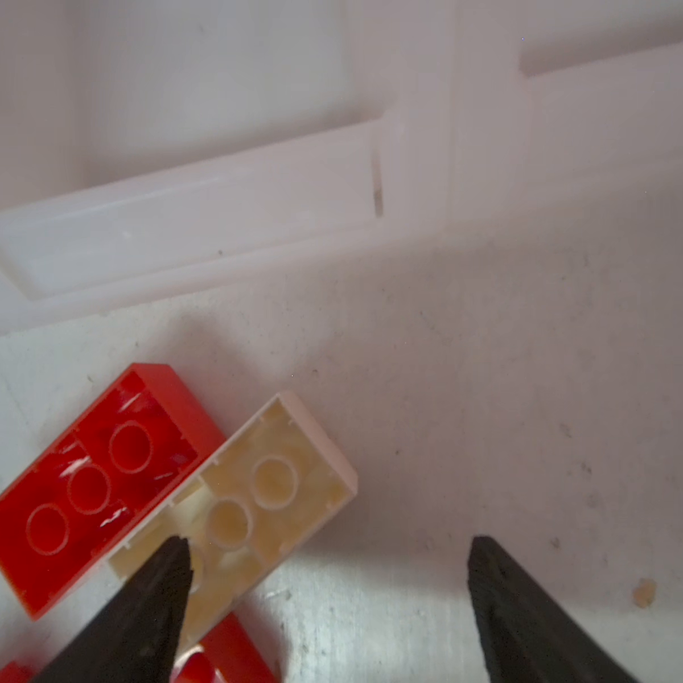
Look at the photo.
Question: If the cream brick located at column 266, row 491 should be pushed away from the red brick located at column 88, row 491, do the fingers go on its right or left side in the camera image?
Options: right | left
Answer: left

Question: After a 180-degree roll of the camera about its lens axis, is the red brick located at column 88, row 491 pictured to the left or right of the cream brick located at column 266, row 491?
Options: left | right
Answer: right

